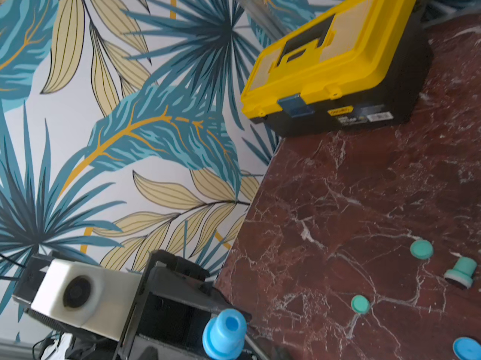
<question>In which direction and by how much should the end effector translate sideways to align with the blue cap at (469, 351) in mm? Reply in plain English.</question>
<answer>The sideways correction needed to align the end effector with the blue cap at (469, 351) is 310 mm to the right.</answer>
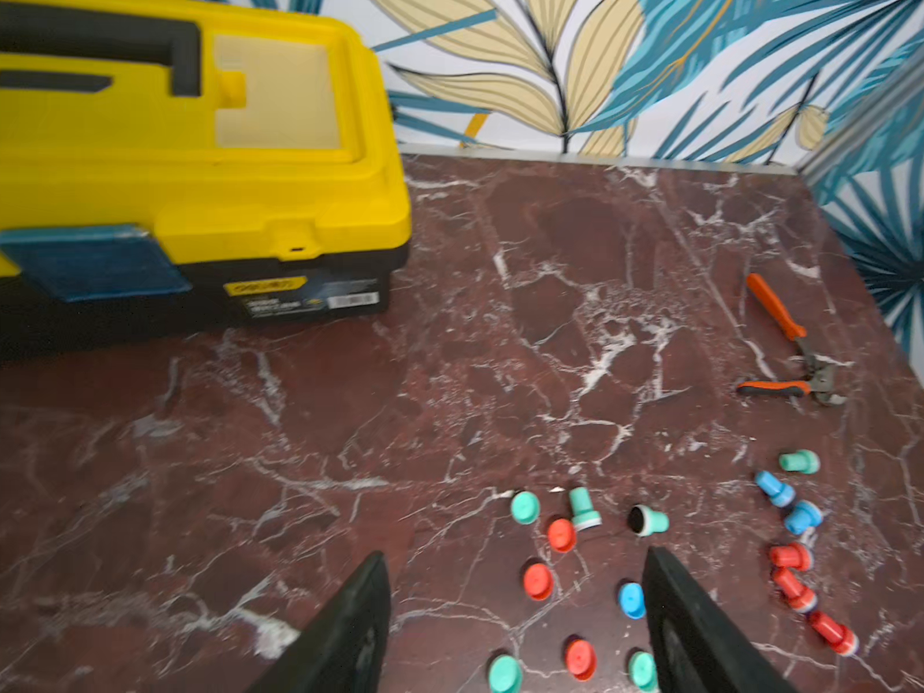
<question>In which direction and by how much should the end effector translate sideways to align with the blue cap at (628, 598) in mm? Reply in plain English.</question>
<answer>The sideways correction needed to align the end effector with the blue cap at (628, 598) is 104 mm to the right.</answer>
